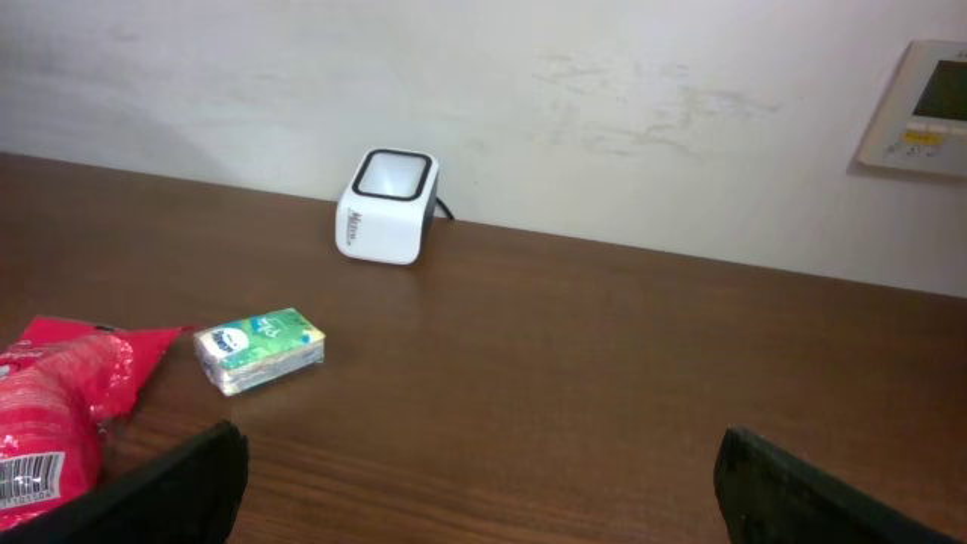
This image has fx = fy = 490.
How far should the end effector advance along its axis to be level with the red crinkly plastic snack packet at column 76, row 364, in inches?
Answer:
6.3in
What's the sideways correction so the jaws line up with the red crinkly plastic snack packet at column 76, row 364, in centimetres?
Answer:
23.5cm to the left
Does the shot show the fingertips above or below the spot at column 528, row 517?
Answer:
above
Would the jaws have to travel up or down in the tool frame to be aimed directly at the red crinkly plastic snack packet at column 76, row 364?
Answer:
down
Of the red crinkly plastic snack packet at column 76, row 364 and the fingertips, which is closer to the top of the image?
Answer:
the red crinkly plastic snack packet at column 76, row 364
